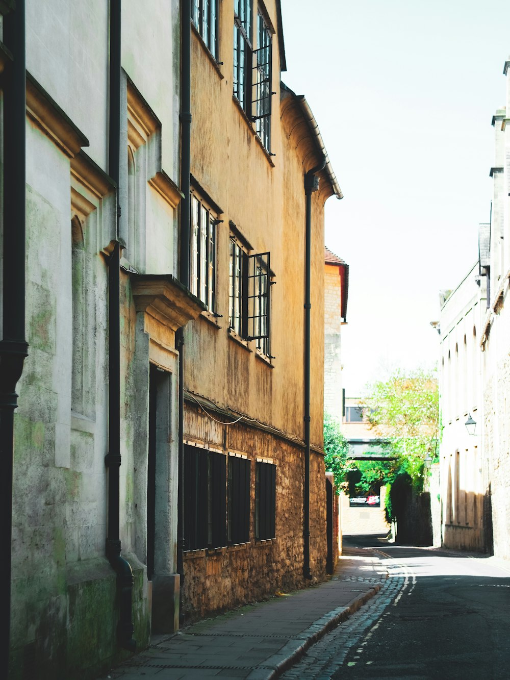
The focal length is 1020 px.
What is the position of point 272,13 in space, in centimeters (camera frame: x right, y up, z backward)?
(32, 589, -1838)

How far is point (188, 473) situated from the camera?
466 inches

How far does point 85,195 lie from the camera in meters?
8.11

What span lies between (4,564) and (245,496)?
9.52 metres

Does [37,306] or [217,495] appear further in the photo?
[217,495]

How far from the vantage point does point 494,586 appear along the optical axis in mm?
18984

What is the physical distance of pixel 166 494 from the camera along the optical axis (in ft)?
34.9

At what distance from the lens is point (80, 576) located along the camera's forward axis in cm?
763

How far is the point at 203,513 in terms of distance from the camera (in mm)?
12602

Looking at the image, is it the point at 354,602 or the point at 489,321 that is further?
the point at 489,321

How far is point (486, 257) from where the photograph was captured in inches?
1458

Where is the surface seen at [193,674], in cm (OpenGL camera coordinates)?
(-48, -260, -793)

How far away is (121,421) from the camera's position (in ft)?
29.7

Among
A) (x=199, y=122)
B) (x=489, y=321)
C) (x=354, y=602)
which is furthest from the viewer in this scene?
(x=489, y=321)

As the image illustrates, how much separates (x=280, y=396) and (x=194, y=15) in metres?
8.23

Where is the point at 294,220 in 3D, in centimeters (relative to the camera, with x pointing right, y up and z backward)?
(81, 245, -2088)

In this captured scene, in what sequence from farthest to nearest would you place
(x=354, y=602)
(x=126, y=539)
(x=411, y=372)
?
1. (x=411, y=372)
2. (x=354, y=602)
3. (x=126, y=539)

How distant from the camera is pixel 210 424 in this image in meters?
13.1

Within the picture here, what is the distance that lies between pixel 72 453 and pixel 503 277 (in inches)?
969

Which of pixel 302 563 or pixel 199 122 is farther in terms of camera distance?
pixel 302 563

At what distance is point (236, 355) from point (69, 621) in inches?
321

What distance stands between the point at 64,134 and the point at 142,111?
304 cm

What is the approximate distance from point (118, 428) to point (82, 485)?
0.87 meters
